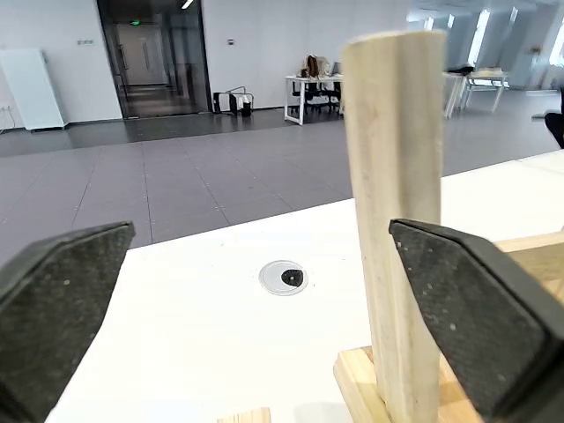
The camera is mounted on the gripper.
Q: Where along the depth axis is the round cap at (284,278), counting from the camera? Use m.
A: 0.315 m
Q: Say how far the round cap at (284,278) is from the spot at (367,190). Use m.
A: 0.223 m
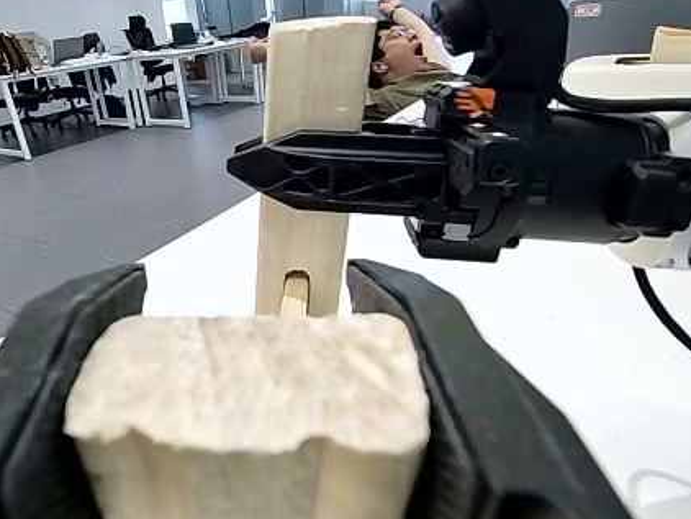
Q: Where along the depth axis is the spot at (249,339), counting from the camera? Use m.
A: 0.068 m
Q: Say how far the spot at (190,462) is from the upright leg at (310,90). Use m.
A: 0.145 m
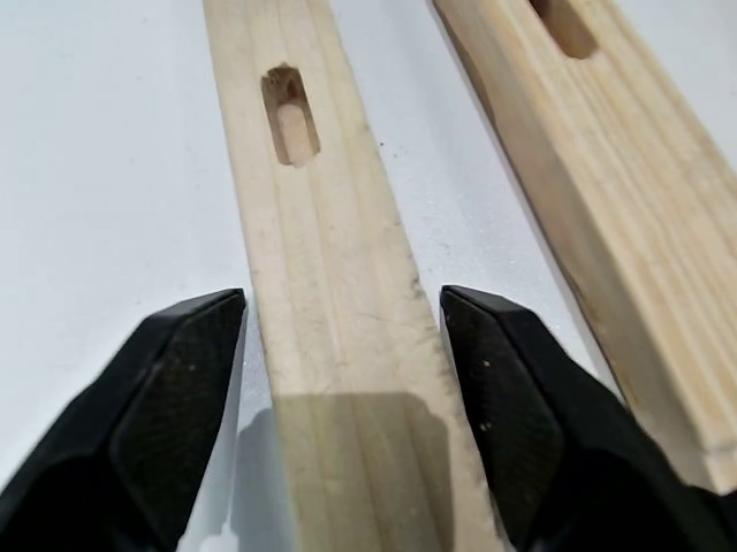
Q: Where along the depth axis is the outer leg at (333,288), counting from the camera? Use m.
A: 0.085 m
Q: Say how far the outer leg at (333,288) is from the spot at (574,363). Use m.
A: 0.052 m
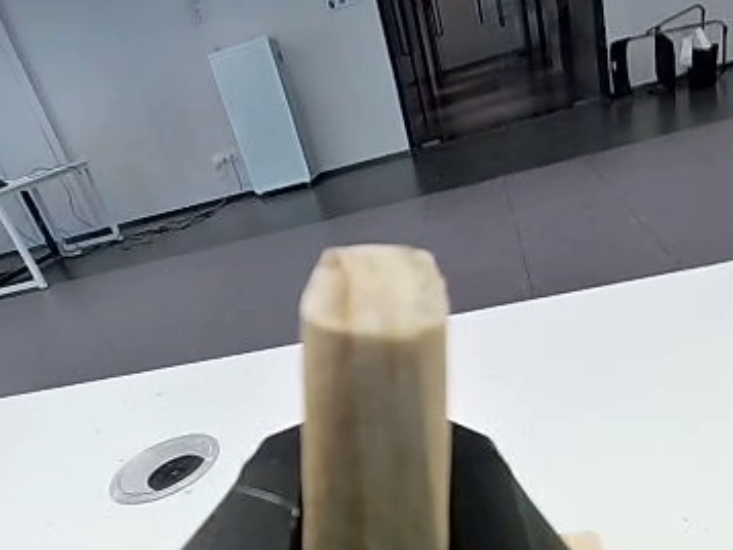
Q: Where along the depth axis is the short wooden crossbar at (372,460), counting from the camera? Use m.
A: 0.055 m
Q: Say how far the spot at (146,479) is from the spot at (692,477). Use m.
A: 0.238 m
